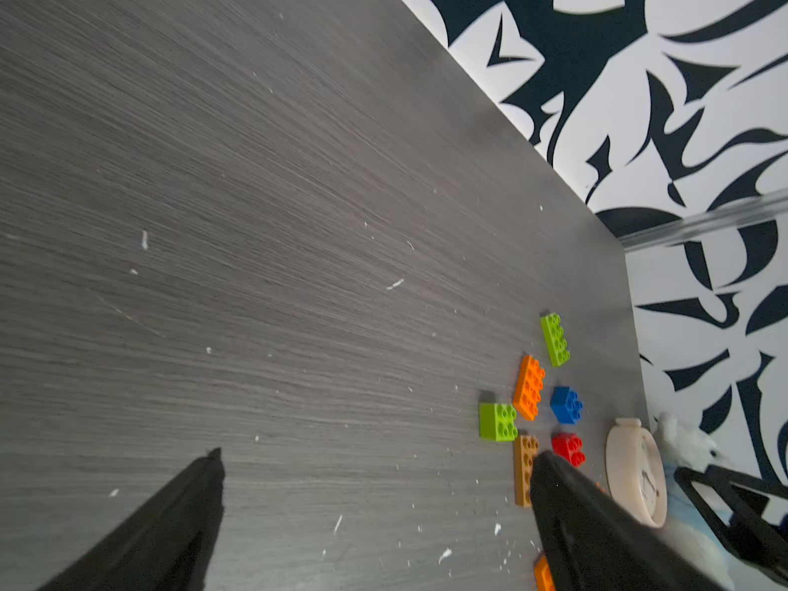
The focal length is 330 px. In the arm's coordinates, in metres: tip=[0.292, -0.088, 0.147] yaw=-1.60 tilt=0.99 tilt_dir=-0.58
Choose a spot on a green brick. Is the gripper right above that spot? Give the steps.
Green brick: pixel (551, 320)
Going straight down, the gripper lands at: (227, 442)
Gap right in the image ≈ 0.407 m
Gap up in the image ≈ 0.124 m
Image right, in the arm's axes = (cos(yaw), sin(yaw)) = (cos(-1.60), sin(-1.60)) = (-0.029, -1.000)
Image up, in the arm's axes = (-sin(yaw), cos(yaw)) = (1.000, -0.029)
Move = gap right × image right + gap up × image up = 0.407 × (-0.029, -1.000) + 0.124 × (1.000, -0.029) = (0.112, -0.411) m
Target = tip + move = (0.292, -0.088) + (0.112, -0.411) = (0.404, -0.499) m
Length of the move = √(0.112² + (-0.411)²) = 0.426 m
Lined up (within 0.02 m)? 0.426 ≥ 0.02, so no
